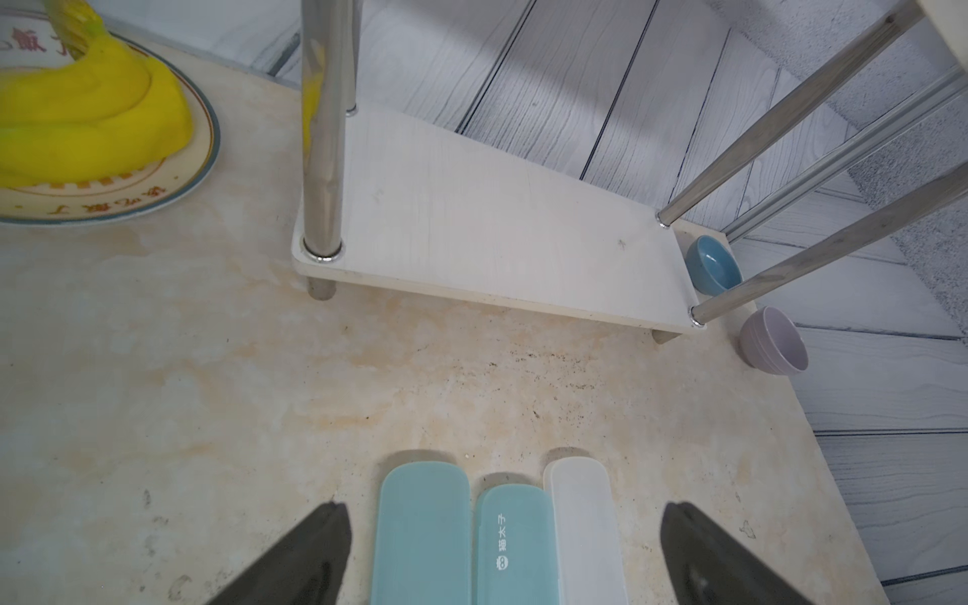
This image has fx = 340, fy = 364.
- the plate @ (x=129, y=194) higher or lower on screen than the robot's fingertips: higher
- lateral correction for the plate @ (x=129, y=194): left
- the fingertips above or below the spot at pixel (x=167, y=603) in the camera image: above
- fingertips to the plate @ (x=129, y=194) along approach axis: 219 millimeters
